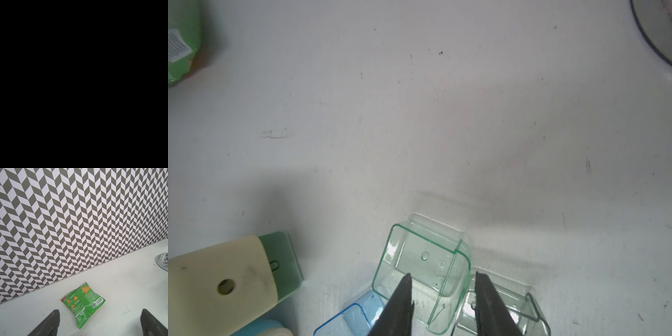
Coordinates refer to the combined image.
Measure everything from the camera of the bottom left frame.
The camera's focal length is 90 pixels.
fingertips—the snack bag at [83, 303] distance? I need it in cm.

The snack bag at [83, 303] sits 29.4 centimetres from the gripper's fingertips.

